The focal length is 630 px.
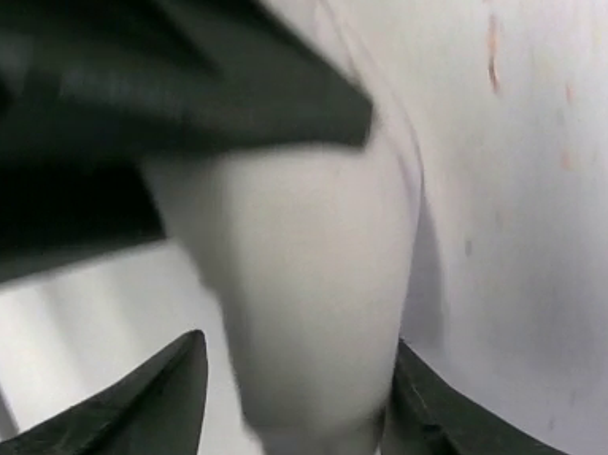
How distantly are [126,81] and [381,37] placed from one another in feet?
0.22

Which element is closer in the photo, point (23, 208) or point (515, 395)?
point (23, 208)

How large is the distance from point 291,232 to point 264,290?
0.036 feet

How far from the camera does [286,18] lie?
0.13m

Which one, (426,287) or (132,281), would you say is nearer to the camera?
(426,287)

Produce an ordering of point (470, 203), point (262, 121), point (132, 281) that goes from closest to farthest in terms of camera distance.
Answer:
point (262, 121) → point (470, 203) → point (132, 281)

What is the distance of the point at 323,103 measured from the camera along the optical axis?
11.1cm

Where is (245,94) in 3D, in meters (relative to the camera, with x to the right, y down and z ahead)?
(-0.009, -0.020, 0.098)

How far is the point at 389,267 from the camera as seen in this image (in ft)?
0.35

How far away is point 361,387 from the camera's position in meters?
0.11

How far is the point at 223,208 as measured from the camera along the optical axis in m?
0.10

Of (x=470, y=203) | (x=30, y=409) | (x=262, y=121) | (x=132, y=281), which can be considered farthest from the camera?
(x=30, y=409)

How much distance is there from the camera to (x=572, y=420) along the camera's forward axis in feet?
0.45

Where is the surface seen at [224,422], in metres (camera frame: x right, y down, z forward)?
(-0.025, 0.062, 0.194)

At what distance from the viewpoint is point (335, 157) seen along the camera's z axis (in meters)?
0.11

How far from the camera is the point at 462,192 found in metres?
0.13

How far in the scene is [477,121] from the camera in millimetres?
125

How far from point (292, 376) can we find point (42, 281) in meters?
0.14

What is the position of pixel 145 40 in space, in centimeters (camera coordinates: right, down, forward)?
(-2.3, -2.7, 9.2)

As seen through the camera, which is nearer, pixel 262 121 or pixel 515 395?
pixel 262 121

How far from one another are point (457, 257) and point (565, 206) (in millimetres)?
25

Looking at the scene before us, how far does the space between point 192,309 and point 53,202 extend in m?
0.08
